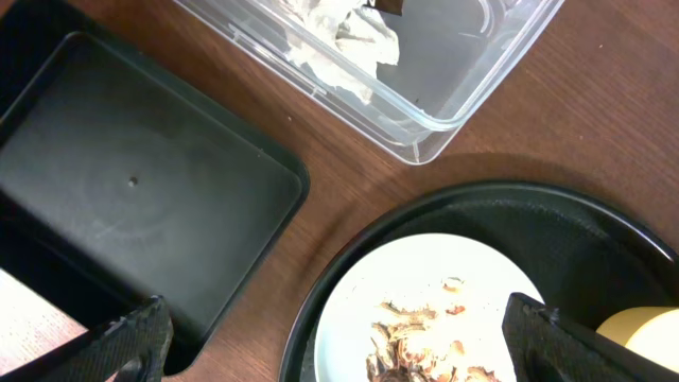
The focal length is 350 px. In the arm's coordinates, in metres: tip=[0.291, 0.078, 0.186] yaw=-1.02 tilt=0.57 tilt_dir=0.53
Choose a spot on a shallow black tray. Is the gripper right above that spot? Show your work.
Shallow black tray: at (154, 192)
Going straight down, the gripper lands at: (336, 259)
Offset right in the picture ≈ -0.156 m
Offset up in the picture ≈ 0.054 m
Picture right, in the arm's axes = (cos(yaw), sin(yaw)) = (cos(-1.02), sin(-1.02)) = (0.523, -0.852)
Picture up, in the arm's axes = (-sin(yaw), cos(yaw)) = (0.852, 0.523)
Move = offset right × picture right + offset up × picture up = -0.156 × (0.523, -0.852) + 0.054 × (0.852, 0.523) = (-0.036, 0.161) m
Goal = tip + move = (0.291, 0.078) + (-0.036, 0.161) = (0.255, 0.239) m
Length of the move = √((-0.036)² + 0.161²) = 0.165 m
Lined up (within 0.02 m)? 0.165 ≥ 0.02, so no
